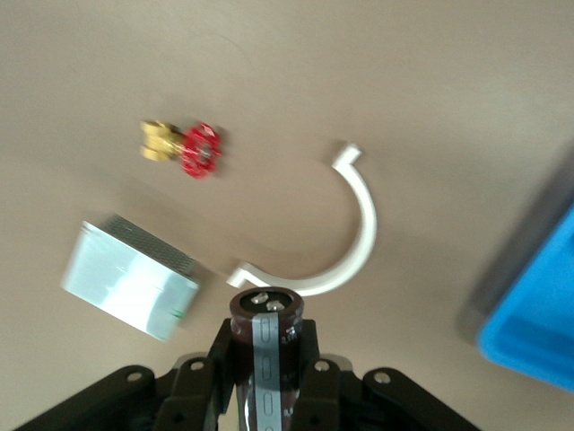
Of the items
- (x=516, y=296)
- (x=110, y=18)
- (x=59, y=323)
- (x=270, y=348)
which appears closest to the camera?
(x=270, y=348)

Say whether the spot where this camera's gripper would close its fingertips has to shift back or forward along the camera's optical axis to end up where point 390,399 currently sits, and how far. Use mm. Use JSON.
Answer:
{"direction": "back", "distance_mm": 65}

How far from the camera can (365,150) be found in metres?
0.341

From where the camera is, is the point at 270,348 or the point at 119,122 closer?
the point at 270,348

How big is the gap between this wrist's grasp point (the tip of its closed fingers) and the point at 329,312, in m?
0.260

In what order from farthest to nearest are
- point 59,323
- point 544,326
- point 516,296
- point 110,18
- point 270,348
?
point 59,323 → point 544,326 → point 516,296 → point 110,18 → point 270,348

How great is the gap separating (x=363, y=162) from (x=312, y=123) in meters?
0.064

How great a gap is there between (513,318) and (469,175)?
0.181 m

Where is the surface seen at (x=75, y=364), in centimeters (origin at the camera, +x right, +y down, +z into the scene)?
(-30.0, 20.3, 48.3)

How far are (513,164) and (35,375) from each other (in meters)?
0.668

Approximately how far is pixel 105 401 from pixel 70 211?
1.196ft

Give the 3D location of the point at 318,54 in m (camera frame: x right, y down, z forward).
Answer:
(0.026, -0.150, 0.314)

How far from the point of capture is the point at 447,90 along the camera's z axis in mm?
315

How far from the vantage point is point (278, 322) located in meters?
0.130

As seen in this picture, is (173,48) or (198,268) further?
(198,268)

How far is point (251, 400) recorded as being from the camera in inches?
5.36

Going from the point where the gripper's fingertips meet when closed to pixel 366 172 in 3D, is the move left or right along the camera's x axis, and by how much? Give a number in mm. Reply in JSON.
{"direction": "right", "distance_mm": 87}

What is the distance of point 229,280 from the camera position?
410mm

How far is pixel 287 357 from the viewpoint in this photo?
0.134 m

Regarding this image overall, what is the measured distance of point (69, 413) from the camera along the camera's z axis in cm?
9.2

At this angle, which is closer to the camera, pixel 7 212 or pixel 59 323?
pixel 7 212

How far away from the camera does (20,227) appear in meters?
0.409

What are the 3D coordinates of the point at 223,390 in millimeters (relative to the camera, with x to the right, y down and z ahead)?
(-25, 63, 128)

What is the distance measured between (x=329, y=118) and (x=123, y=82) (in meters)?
0.205

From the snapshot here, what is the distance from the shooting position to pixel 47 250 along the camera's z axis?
1.373 ft

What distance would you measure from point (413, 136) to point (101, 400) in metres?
0.319

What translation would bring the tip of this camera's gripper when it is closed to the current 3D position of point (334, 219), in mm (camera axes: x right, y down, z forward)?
(58, -62, 206)
